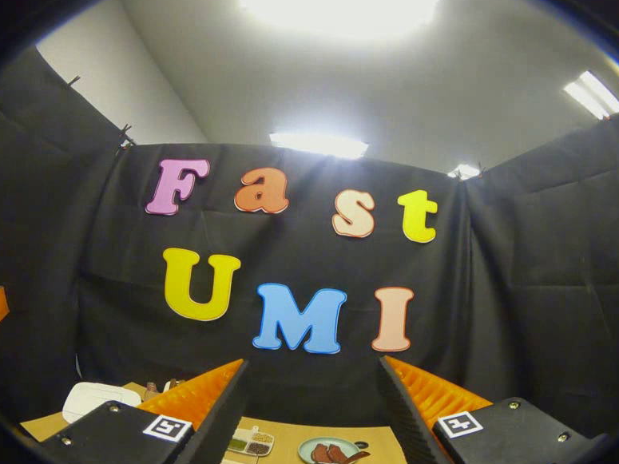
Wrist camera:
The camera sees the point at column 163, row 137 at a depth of 246.3 centimeters.
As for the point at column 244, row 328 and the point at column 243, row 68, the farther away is the point at column 243, row 68.
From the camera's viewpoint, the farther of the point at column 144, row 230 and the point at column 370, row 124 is the point at column 370, row 124.
